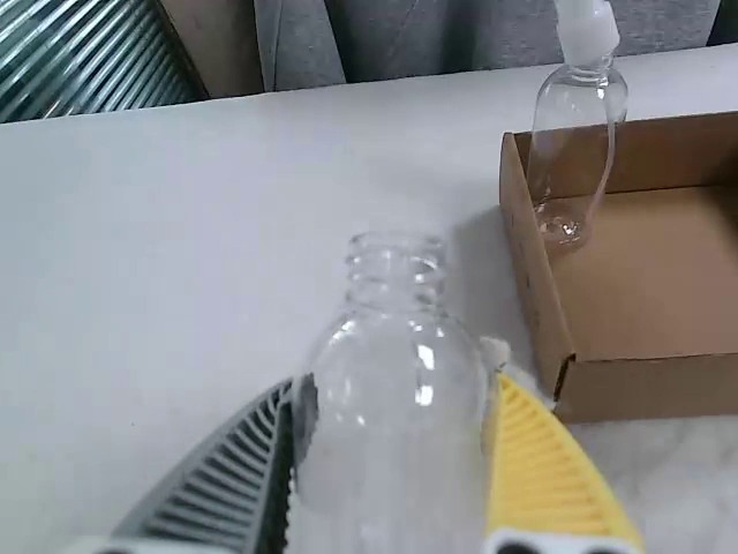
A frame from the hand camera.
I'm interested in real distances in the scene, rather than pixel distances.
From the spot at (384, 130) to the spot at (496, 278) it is 184 mm.
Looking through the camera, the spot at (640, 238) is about 310 mm away.
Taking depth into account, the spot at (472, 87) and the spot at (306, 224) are 200 mm apart.
